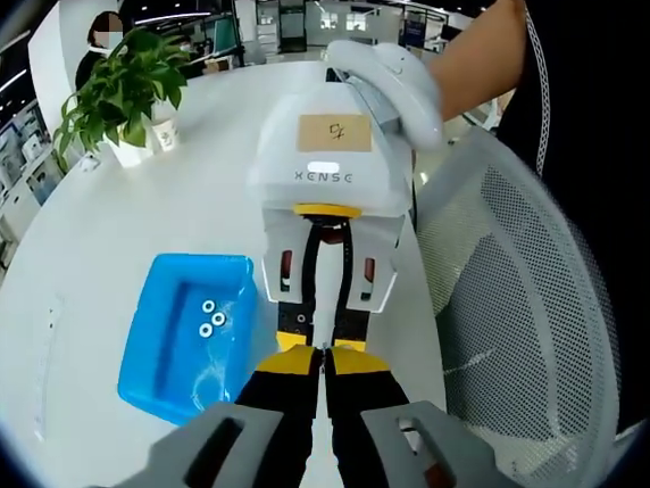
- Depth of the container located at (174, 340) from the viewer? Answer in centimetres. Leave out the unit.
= 21.2
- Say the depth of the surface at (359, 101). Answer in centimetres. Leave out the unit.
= 7.8
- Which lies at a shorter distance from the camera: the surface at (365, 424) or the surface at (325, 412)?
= surface at (365, 424)
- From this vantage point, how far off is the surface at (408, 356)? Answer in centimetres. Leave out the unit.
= 21.4
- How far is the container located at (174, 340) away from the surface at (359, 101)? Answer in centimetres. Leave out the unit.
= 27.5
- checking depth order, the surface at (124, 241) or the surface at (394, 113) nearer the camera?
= surface at (394, 113)
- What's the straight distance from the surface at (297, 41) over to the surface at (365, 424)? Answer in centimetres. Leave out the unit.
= 621.0
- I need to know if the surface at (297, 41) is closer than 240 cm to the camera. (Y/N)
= N
